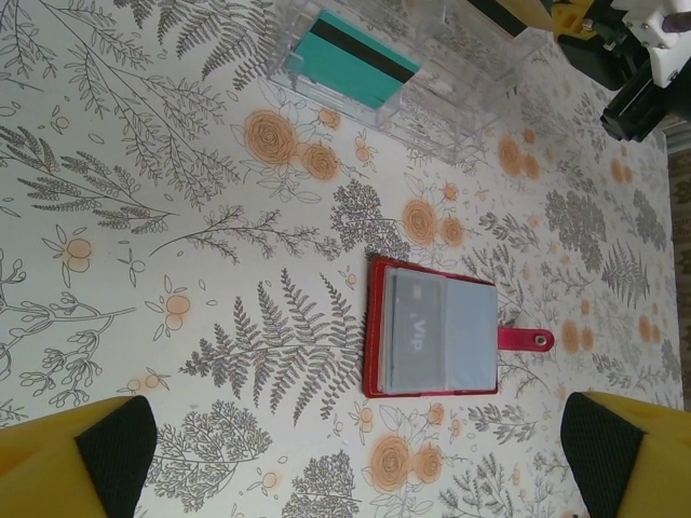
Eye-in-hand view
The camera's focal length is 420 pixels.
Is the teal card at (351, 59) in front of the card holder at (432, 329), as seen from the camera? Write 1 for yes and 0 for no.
1

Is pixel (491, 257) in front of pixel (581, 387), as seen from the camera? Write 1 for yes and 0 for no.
1

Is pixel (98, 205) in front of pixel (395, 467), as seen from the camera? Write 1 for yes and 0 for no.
1

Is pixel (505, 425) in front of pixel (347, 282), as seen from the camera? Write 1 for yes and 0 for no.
0

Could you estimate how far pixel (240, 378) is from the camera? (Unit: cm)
25.6 cm

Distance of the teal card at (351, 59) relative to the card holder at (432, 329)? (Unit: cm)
21.4 cm

